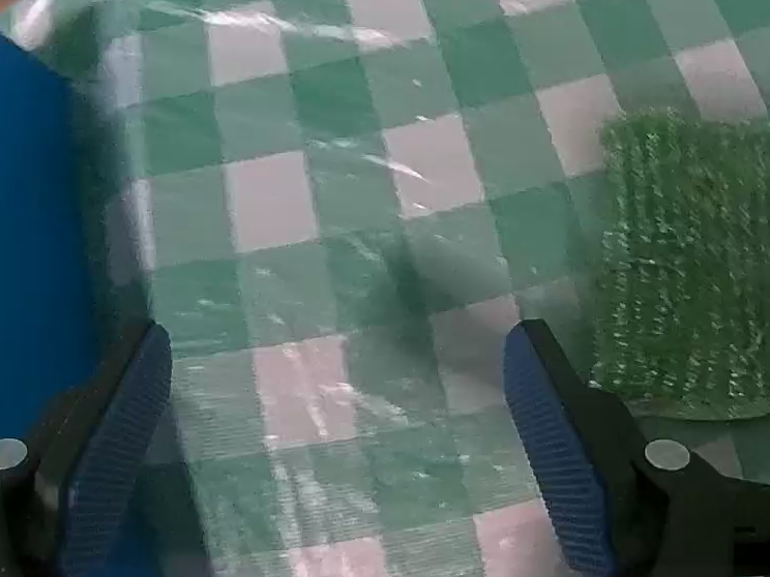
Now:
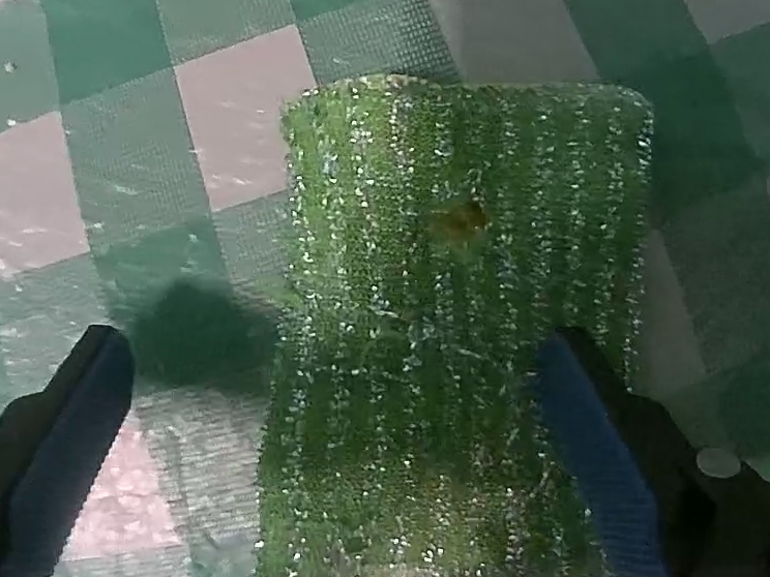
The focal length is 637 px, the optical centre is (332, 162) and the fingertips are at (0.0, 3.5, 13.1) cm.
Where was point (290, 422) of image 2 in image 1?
[618, 289]
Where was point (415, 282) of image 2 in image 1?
[680, 215]
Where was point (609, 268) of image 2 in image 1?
out of view
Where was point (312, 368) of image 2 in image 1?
[628, 260]
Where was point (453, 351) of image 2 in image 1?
[701, 253]
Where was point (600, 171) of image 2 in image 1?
out of view
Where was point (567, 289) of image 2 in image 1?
[758, 223]
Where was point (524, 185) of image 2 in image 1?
[733, 170]
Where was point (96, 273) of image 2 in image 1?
[491, 213]
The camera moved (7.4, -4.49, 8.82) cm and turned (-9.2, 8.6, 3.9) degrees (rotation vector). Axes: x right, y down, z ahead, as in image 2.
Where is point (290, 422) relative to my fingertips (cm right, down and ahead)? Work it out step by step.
In image 1: (618, 289)
Lens distortion: large, but it mostly cancels out here
With the camera's turn undone = (618, 289) rotated by (9.2, -8.6, -3.9) degrees = (510, 166)
Shift in y = 166 - 422 = -256 px
Pixels from centre = 166 - 162 = 4 px
Depth = (focal length * move down - pixels from centre * move ahead) / shift = (637 * (-4.49) - 4 * 8.82) / (-256) = (-2860.13 - 35.28) / (-256) = -2895.41 / (-256) = 11.3 cm
Right of the camera ~ -0.8 cm
Down from the camera ~ 4.9 cm
From the fingertips = (right, down, depth) - fingertips = (-0.8, 4.9, 11.3) - (0.0, 3.5, 13.1) = (-0.8, 1.4, -1.8) cm
Between the fingers? yes
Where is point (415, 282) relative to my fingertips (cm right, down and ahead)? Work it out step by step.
In image 1: (680, 215)
Lens distortion: large, but it mostly cancels out here
With the camera's turn undone = (680, 215) rotated by (9.2, -8.6, -3.9) degrees = (564, 93)
Shift in y = 93 - 282 = -189 px
Pixels from centre = 93 - 162 = -69 px
Depth = (focal length * move down - pixels from centre * move ahead) / shift = (637 * (-4.49) - (-69) * 8.82) / (-189) = (-2860.13 - (-608.58)) / (-189) = -2251.55 / (-189) = 11.9 cm
Right of the camera = (x - centre x) * depth / focal length = (415 - 332) * 11.9 / 637 = 1.6 cm
Down from the camera = (y - centre y) * depth / focal length = (282 - 162) * 11.9 / 637 = 2.2 cm
From the fingertips = (right, down, depth) - fingertips = (1.6, 2.2, 11.9) - (0.0, 3.5, 13.1) = (1.6, -1.3, -1.2) cm
Between the fingers? maybe
